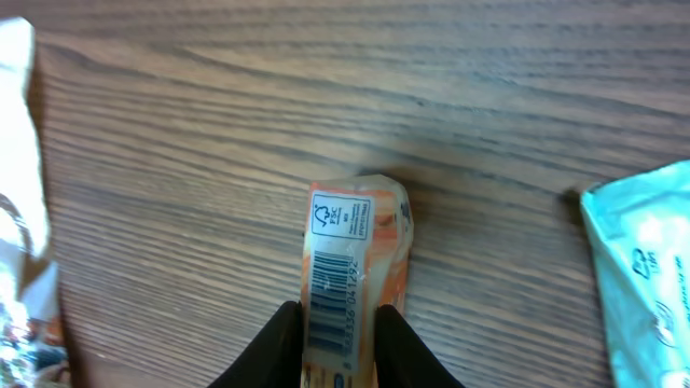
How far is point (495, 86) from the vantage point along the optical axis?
13.0 centimetres

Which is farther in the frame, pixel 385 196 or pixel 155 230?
pixel 155 230

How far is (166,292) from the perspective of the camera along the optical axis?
170 mm

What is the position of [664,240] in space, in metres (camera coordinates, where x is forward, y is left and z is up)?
(0.104, -0.097, -0.015)

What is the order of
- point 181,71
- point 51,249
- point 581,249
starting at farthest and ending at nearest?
1. point 51,249
2. point 181,71
3. point 581,249

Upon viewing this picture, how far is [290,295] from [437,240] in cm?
6.8

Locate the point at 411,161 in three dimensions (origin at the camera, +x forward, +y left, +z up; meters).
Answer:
(0.139, -0.027, 0.012)

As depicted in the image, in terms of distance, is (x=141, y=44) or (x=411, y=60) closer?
(x=411, y=60)

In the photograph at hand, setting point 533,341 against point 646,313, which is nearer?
point 646,313

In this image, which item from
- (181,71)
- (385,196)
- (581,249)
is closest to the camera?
(385,196)

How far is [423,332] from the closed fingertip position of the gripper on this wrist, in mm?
63

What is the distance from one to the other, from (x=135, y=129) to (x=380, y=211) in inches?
5.45

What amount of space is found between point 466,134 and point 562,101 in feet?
0.11

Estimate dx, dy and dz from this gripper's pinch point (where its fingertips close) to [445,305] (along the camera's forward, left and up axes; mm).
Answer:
(45, -42, -11)

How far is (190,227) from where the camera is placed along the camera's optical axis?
164mm

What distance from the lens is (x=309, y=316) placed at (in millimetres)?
87

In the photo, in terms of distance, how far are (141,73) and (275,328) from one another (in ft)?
0.48

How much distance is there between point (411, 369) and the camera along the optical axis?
60mm

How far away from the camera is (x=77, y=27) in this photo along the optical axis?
171 mm

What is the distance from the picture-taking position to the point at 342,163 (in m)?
0.14

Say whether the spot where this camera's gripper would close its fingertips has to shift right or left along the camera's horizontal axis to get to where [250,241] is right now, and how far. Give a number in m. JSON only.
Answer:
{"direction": "left", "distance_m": 0.041}

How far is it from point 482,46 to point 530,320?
0.11 metres

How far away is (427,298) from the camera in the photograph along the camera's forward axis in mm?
142

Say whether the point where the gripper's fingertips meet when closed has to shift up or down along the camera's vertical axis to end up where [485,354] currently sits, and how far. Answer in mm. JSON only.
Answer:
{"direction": "down", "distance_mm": 29}

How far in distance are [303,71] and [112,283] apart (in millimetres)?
144

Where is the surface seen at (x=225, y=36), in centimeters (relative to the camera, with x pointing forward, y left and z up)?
(15.3, 5.1, 6.9)

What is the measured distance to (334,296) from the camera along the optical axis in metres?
0.09
